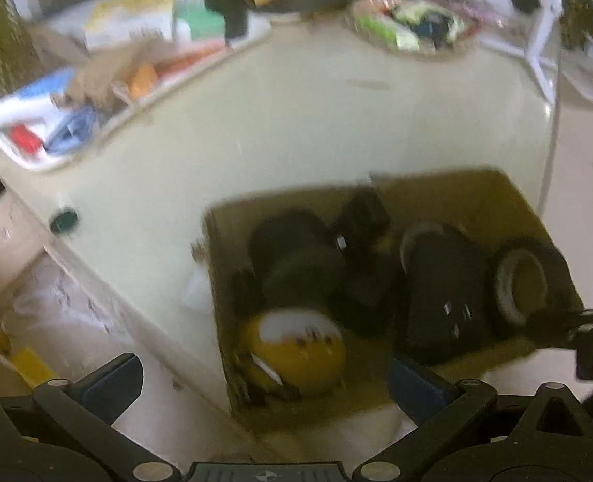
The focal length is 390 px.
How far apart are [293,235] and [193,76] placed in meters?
0.340

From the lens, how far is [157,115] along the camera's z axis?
0.419 meters

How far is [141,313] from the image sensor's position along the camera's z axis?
275 millimetres

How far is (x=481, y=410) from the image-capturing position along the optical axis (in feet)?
0.256

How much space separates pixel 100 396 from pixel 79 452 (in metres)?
0.042

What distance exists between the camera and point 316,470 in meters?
0.059

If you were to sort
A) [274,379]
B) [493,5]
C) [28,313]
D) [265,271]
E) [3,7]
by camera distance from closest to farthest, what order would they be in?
[274,379] → [265,271] → [3,7] → [493,5] → [28,313]

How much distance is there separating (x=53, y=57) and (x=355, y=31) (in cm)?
47.9

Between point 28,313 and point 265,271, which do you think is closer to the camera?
point 265,271

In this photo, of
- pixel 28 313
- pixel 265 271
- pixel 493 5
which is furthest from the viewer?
pixel 28 313

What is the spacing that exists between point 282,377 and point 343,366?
4.9 cm

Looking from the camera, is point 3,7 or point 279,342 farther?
point 3,7

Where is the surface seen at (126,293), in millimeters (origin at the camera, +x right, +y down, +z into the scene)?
(-135, 41, 284)

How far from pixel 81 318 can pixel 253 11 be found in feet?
2.282

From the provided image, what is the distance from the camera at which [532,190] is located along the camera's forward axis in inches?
15.12

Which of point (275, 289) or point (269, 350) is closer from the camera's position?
point (269, 350)

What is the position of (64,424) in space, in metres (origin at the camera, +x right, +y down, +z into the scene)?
(-0.050, 0.039, 0.066)

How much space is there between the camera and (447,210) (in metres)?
0.300

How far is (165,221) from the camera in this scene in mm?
327

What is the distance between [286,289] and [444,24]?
53.2 centimetres

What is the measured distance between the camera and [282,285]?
24.4cm

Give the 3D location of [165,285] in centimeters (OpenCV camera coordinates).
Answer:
(-10.4, 3.4, 29.1)

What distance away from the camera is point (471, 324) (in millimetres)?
225
